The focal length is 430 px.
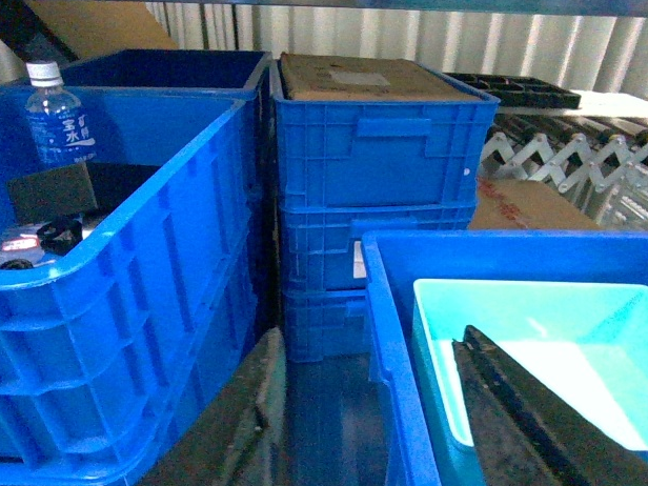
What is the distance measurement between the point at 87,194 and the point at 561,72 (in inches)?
71.80

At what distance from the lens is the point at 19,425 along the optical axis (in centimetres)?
25.6

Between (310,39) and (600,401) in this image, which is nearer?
(600,401)

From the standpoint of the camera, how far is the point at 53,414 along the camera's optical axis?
0.819ft

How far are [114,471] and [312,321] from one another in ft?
1.62

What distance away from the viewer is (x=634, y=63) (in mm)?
1700

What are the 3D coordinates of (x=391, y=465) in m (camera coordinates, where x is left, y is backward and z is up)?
(-0.053, -0.330, -0.176)

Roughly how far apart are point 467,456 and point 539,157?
3.372ft

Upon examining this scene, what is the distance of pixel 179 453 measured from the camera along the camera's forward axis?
0.07m

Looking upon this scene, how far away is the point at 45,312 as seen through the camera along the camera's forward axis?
0.22 m

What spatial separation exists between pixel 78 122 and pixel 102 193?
0.493ft

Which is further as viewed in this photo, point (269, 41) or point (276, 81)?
point (269, 41)

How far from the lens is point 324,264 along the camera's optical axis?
69.8cm

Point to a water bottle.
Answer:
(59, 115)

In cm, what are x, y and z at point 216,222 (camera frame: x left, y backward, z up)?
(12.1, -48.3, 2.3)

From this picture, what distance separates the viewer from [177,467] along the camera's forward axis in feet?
0.21

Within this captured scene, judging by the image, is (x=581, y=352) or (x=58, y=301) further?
(x=581, y=352)

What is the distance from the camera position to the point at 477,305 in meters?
0.57
